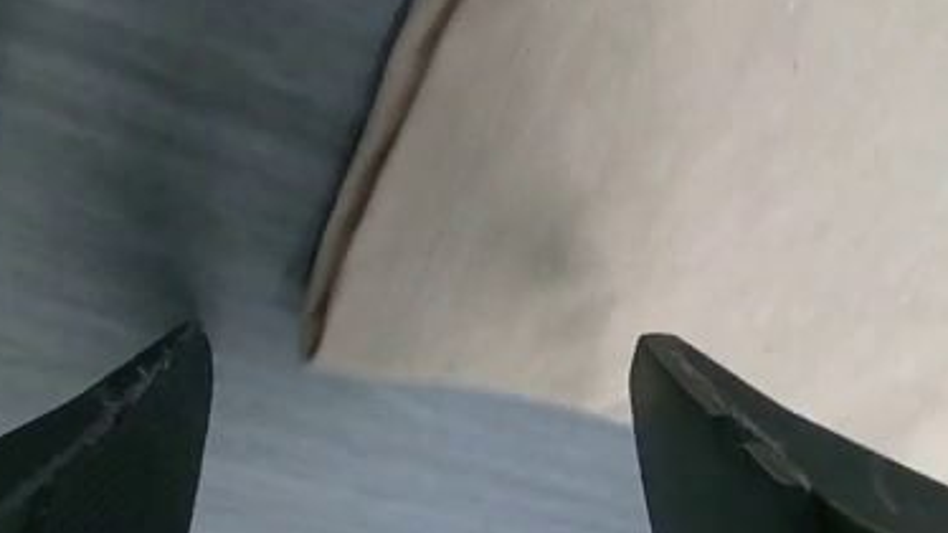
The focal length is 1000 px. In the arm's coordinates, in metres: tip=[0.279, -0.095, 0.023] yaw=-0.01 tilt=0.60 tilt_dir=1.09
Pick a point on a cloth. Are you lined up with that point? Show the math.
Cloth: pixel (855, 3)
Spot straight below the gripper: (406, 324)
Gap right in the picture ≈ 0.076 m
Gap up in the picture ≈ 0.049 m
Picture right, in the arm's axes = (cos(yaw), sin(yaw)) = (cos(-0.01), sin(-0.01)) = (1.000, -0.010)
Picture up, in the arm's axes = (-sin(yaw), cos(yaw)) = (0.010, 1.000)
Move = gap right · picture right + gap up · picture up = 0.076 · (1.000, -0.010) + 0.049 · (0.010, 1.000) = (0.076, 0.048) m
Target = tip + move = (0.279, -0.095) + (0.076, 0.048) = (0.355, -0.047) m
Distance to move = √(0.076² + 0.048²) = 0.090 m
Lined up (within 0.02 m)? 0.090 ≥ 0.02, so no
